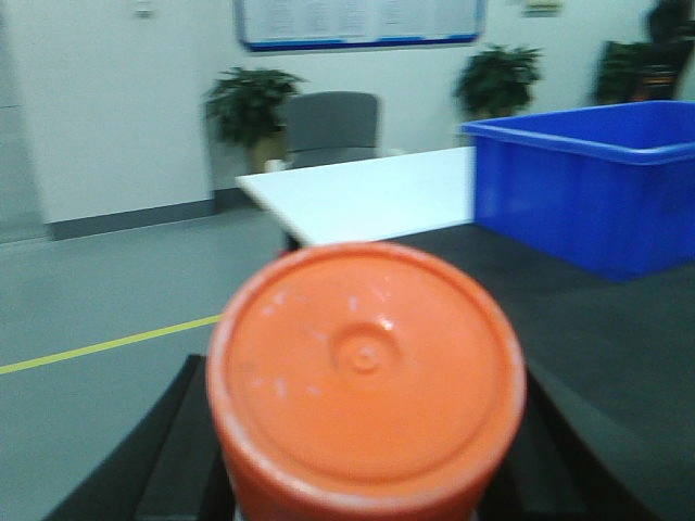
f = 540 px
> The conveyor near x=608, y=347 — depth? Answer in metres.
0.575
> Taking depth into account, what's the distance between the orange capacitor near x=366, y=375 and the conveyor near x=608, y=347? Answer in metres.
0.569
> If you measured straight from the spot at pixel x=617, y=481 to the spot at pixel x=123, y=379 with a ruler, what would you get? Answer in metres.
2.259
> Q: distance between the spot at pixel x=152, y=504 and the spot at pixel x=424, y=259? Answer in metres.
0.059
> what depth is the orange capacitor near x=366, y=375 at
Answer in metres.
0.086
> How far does the spot at pixel x=276, y=449 lie from the point of view of this shot? Answer in metres.
0.076
> Pick the nearer of the spot at pixel x=617, y=481 and the spot at pixel x=629, y=419.
spot at pixel x=617, y=481
> distance camera the spot at pixel x=123, y=379
Answer in metres.
2.091
